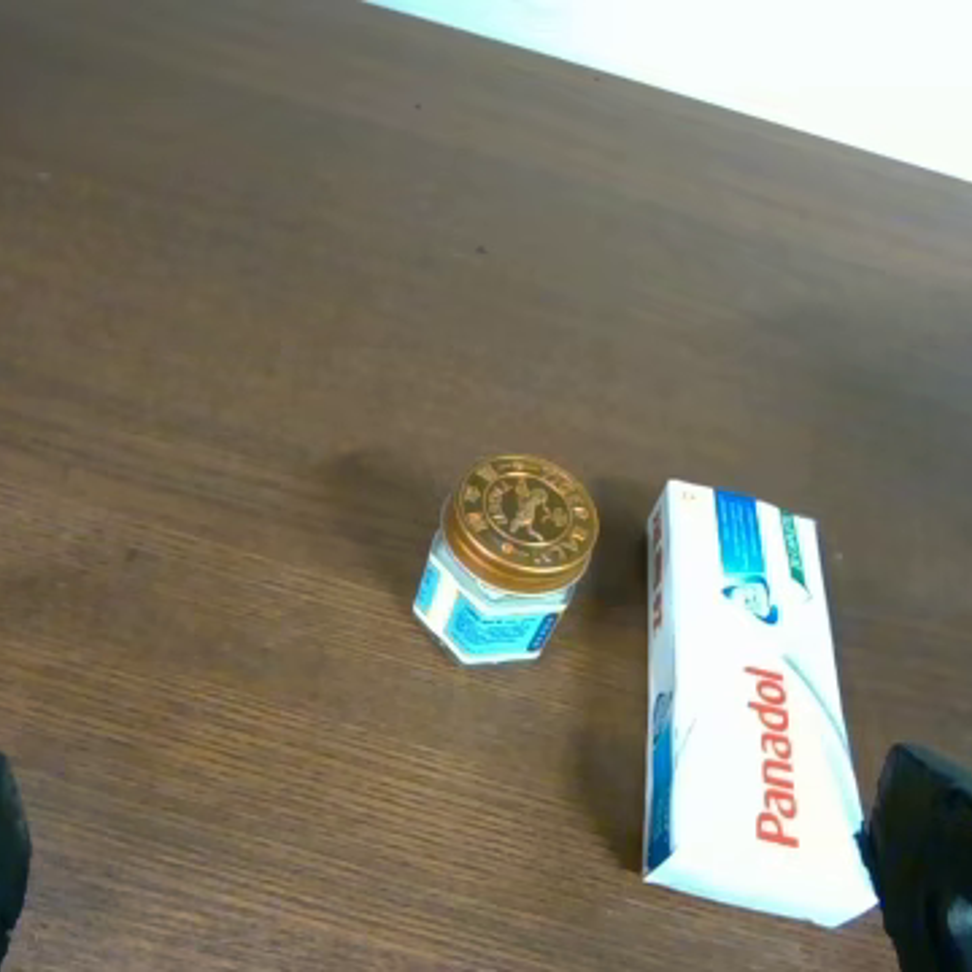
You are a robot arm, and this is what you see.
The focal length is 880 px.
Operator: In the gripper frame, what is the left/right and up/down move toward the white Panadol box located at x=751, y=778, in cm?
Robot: In the tool frame, pointing the fingers straight at the white Panadol box located at x=751, y=778 calls for a shift of 7 cm right and 9 cm down.
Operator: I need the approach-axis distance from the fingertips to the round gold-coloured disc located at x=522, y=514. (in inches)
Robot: Still 5 in.
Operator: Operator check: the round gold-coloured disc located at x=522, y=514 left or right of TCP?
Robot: Right, judging by the image.
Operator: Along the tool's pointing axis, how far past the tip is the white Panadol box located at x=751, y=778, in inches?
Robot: Approx. 4 in.
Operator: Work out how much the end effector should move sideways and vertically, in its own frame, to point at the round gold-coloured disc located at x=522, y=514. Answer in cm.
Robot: It's 2 cm right and 3 cm down in the gripper's frame.
